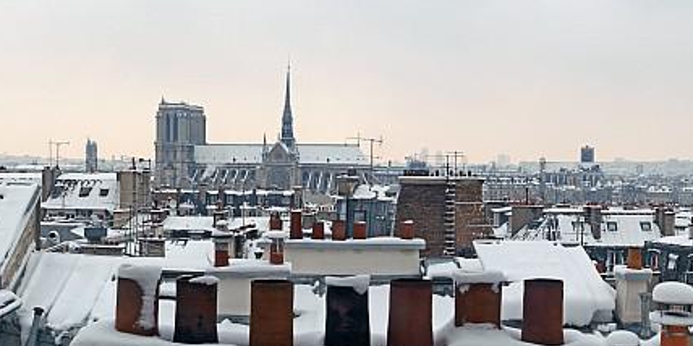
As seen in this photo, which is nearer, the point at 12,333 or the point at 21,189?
the point at 12,333

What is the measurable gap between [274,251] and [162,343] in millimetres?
12521

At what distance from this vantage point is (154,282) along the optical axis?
16.4 feet

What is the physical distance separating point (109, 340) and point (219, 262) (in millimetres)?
9976

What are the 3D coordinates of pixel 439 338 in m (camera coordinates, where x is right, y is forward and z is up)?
(0.41, 4.76, -0.73)

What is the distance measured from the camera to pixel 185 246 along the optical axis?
3315 centimetres

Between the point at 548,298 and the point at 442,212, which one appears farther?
the point at 442,212

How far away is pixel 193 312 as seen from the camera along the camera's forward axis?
4793 mm

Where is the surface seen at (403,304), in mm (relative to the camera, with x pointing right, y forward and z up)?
(249, 4688, -567)

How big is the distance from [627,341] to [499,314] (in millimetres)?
1559

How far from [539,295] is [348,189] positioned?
2246 centimetres

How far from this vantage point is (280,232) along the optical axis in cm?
2030

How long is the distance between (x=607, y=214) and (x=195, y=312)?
5563 cm

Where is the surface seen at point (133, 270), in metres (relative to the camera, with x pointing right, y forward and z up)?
(-0.95, 5.04, -0.44)

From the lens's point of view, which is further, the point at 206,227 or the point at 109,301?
the point at 206,227

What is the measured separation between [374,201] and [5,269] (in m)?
31.8

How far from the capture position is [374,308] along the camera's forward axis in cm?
787

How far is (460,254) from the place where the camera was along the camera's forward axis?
75.2ft

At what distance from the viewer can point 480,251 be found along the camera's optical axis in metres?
19.4

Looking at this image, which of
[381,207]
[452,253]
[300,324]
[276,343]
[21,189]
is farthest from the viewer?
[381,207]

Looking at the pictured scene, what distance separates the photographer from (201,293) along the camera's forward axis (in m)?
4.83

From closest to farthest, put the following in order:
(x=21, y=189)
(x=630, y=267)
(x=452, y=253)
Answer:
(x=630, y=267)
(x=21, y=189)
(x=452, y=253)

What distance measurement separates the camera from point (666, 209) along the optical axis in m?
58.9
